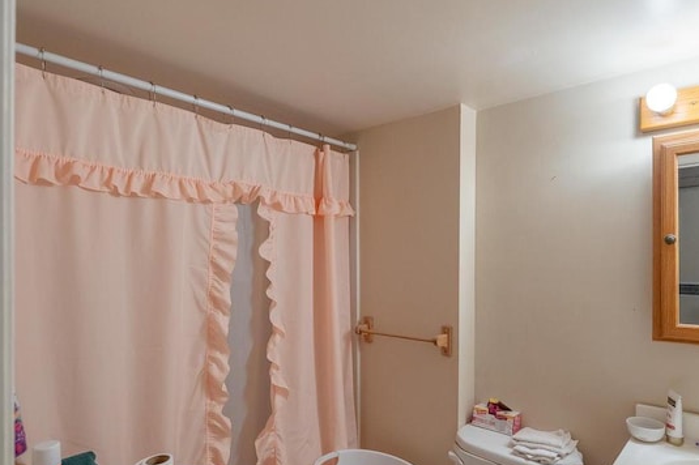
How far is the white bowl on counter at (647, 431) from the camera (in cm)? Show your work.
Edges: (626, 426), (665, 433)
True size ≈ 13.7 cm
Size in pixels = √((665 - 626)² + (433 - 426)²) = 40 px
Focal length ≈ 430 px
Distance from the camera = focal length × true size / size in pixels = 430 × 13.7 / 40 = 147.3 cm
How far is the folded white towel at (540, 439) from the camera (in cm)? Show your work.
Edges: (513, 434), (577, 446)
True size ≈ 25.0 cm
Size in pixels = √((577 - 513)² + (446 - 434)²) = 65 px
Distance from the camera = focal length × true size / size in pixels = 430 × 25.0 / 65 = 165.4 cm
